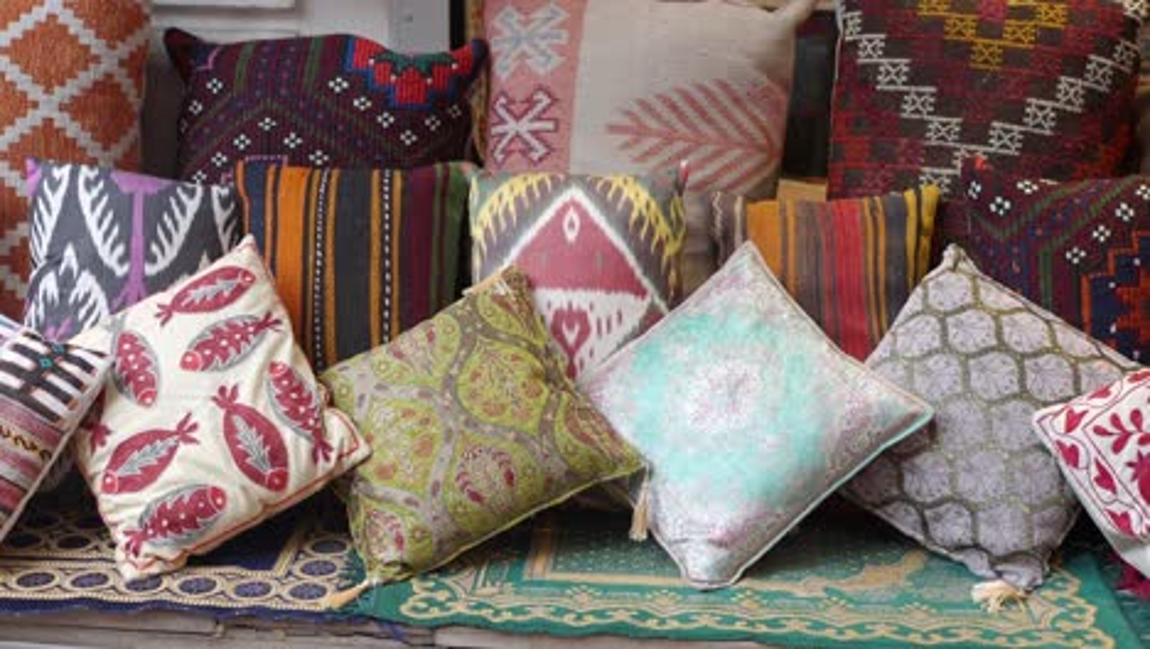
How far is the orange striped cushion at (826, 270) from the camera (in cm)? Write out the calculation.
Opposite edges: (716, 259), (932, 259)
Actual size ≈ 33.7 cm
Size in pixels = 932 − 716 = 216 px
Focal length ≈ 1460 px
Distance = focal length × actual size ÷ size in pixels = 1460 × 33.7 ÷ 216 = 227.8 cm
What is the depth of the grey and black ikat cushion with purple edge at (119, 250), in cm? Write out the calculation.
Opposite edges: (28, 241), (239, 241)
Actual size ≈ 32.3 cm
Size in pixels = 239 − 28 = 211 px
Distance = focal length × actual size ÷ size in pixels = 1460 × 32.3 ÷ 211 = 223.5 cm
